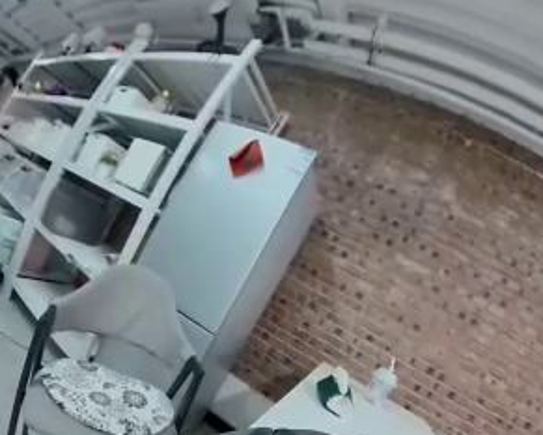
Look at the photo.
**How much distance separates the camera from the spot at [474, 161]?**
1.69 metres

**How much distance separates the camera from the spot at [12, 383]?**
0.90 metres

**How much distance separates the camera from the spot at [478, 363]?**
1.26 metres

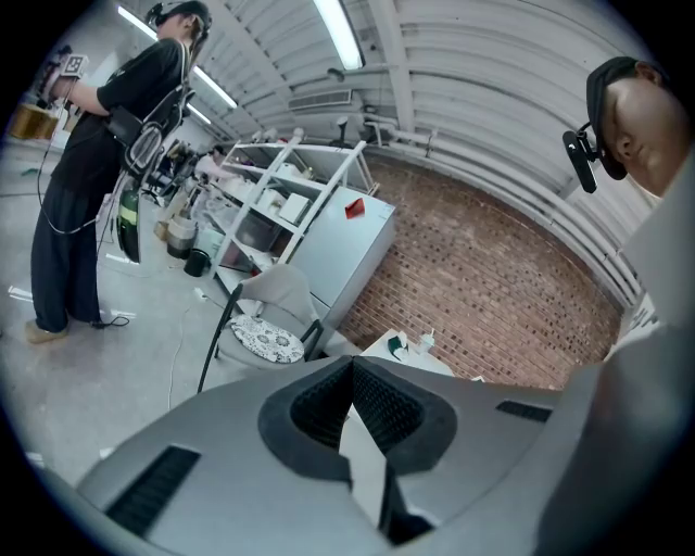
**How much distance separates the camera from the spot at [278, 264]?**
1.03 metres

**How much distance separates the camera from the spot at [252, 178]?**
2.24 metres

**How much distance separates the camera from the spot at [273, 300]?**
1.03 metres

